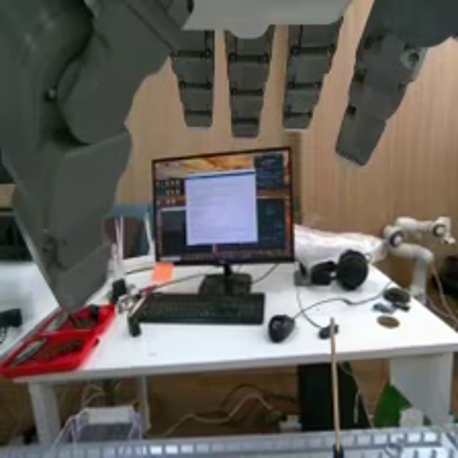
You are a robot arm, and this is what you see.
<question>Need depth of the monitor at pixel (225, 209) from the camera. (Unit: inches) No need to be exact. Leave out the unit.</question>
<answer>41</answer>
